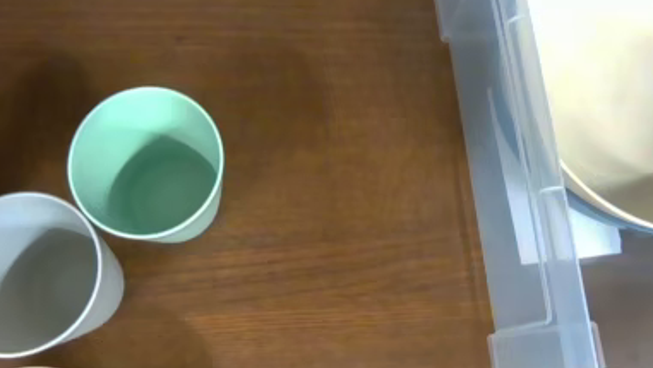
At what distance from the camera does pixel x=283, y=28 appear? Give it in centimetres. Roughly is fine. -> 40
How far would I have to move to get from pixel x=117, y=120 to pixel x=280, y=60 in a straight line? Give it in centimetres. Roughly is fine. -> 13
How much distance separates the camera from pixel x=395, y=262? Give it in centimetres. Roughly is fine. -> 36
How much more distant than pixel x=117, y=120 is pixel x=280, y=60? Give it in centimetres. Roughly is fine. -> 9
ok so pixel x=554, y=290 and pixel x=360, y=312, which one is further away from the camera in this shot -> pixel x=360, y=312
Camera-to-pixel x=520, y=269 range? Give it in centimetres. Roughly is fine. -> 30
How far are pixel x=395, y=262 and pixel x=360, y=312 from each other? Give it in centimetres. Roughly is fine. -> 4
